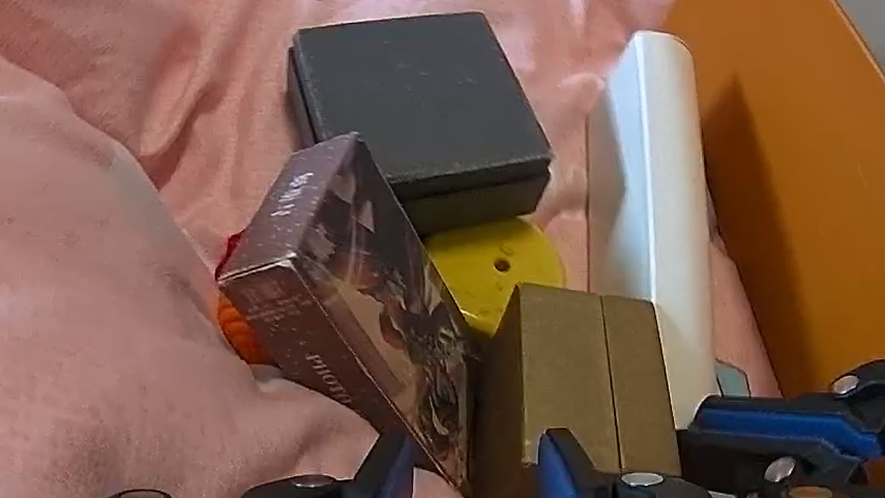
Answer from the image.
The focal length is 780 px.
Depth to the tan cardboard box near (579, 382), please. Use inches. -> 8.1 inches
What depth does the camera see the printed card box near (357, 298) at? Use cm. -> 19.3 centimetres
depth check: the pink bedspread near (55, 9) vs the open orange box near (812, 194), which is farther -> the open orange box
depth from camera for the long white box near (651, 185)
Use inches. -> 10.0 inches
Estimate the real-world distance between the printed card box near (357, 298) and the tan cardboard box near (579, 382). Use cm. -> 6.3 centimetres
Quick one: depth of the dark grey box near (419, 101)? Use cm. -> 25.2 centimetres
